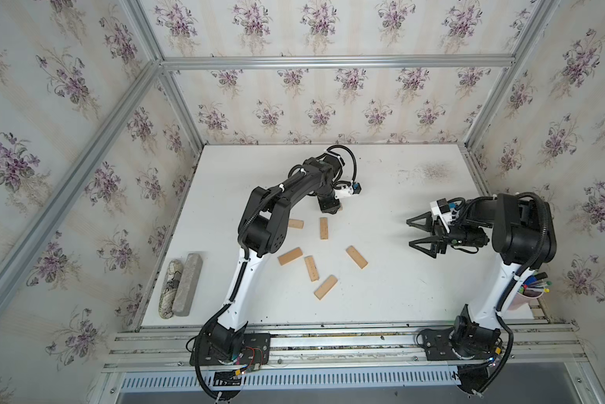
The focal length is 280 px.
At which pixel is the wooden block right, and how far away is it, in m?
(355, 255), 0.913 m
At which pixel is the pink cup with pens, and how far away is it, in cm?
(533, 287), 76.6 cm
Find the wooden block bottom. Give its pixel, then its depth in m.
(321, 291), 0.837 m
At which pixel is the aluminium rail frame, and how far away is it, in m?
(552, 347), 0.752 m
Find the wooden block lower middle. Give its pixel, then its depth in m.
(313, 271), 0.873 m
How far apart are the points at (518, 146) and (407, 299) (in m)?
0.66
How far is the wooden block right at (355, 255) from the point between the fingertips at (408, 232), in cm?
18.5
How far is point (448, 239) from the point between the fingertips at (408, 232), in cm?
11.3
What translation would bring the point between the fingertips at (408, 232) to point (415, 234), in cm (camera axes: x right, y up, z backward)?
6.1, -3.0, -12.2
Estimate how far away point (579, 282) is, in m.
0.77
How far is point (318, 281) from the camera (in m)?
0.86
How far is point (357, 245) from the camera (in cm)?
93.4
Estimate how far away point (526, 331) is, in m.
0.79
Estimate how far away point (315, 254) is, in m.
0.92
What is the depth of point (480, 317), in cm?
63.6
